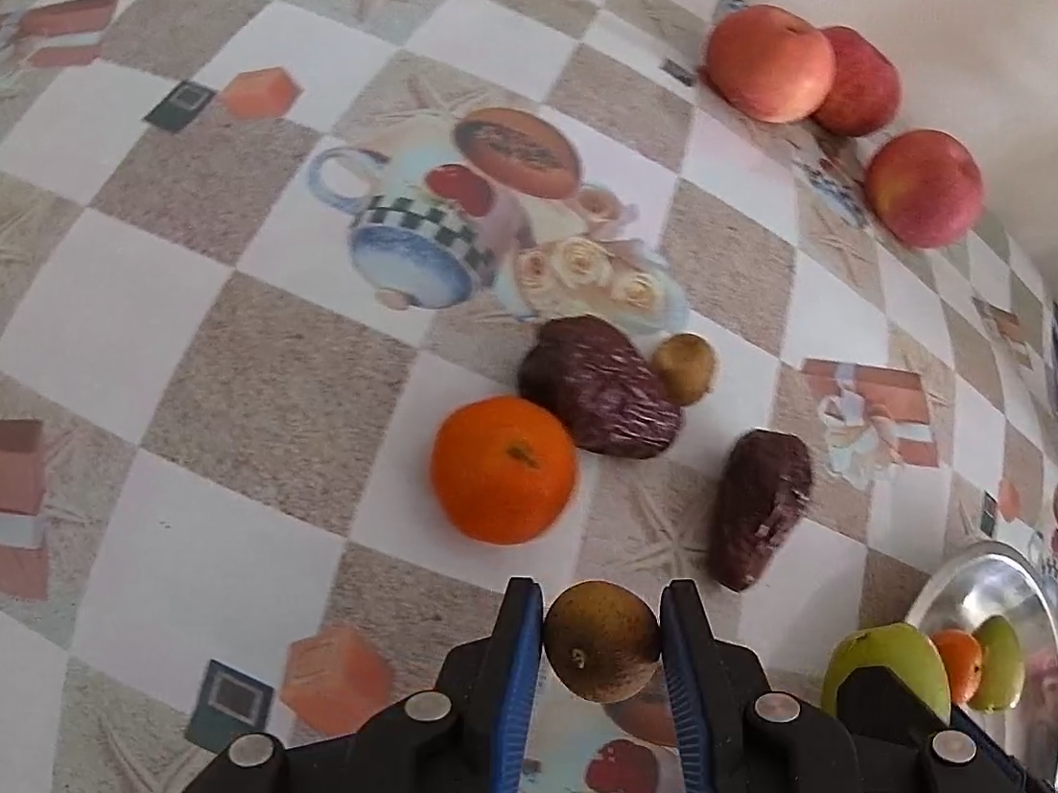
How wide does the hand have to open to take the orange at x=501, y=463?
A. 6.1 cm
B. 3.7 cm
B
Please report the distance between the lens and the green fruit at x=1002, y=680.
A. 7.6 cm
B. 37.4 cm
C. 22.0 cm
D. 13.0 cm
C
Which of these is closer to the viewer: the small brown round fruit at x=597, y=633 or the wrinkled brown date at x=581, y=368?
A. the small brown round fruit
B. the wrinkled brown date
A
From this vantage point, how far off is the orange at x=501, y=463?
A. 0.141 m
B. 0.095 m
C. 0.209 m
A
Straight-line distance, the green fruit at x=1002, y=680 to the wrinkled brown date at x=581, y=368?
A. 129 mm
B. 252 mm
B
